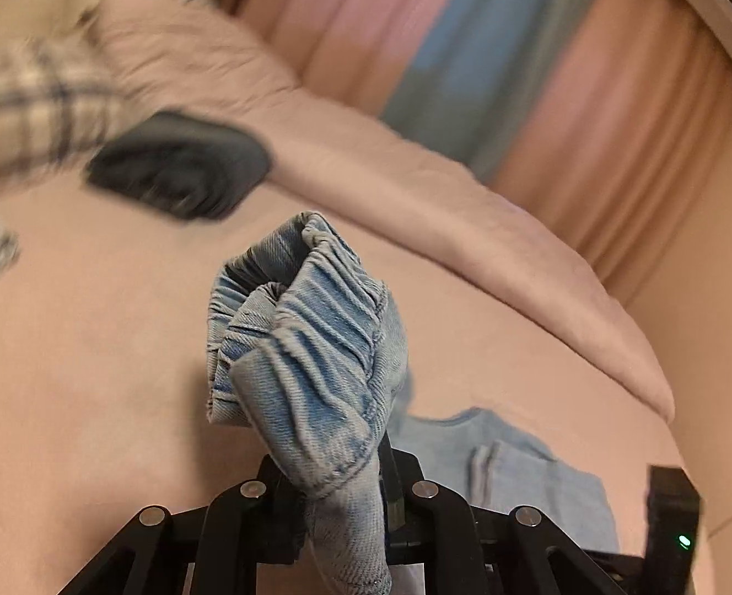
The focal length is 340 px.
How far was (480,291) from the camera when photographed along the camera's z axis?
0.57m

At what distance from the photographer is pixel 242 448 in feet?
0.60

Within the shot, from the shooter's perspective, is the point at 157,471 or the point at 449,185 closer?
the point at 157,471

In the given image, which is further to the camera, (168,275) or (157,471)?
(168,275)

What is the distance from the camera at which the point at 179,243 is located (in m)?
0.31

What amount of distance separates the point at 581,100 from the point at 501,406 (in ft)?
4.32

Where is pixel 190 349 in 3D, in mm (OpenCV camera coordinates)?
(-125, 35, 220)

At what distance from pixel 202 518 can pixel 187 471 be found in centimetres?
12.0

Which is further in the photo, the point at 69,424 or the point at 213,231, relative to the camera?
the point at 213,231

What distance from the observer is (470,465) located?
0.24 meters

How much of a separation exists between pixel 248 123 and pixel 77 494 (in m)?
0.58

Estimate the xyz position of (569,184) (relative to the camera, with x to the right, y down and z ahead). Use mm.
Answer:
(814, -470, 1139)

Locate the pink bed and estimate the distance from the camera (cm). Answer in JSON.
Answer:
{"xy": [71, 401], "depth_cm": 14.1}

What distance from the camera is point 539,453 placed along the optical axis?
27.5 cm

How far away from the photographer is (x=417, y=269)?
0.51 m

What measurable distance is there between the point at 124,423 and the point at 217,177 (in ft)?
0.88

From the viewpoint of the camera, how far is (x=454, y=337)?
0.41m

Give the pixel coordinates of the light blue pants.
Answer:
(313,340)

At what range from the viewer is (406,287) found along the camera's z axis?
1.476ft
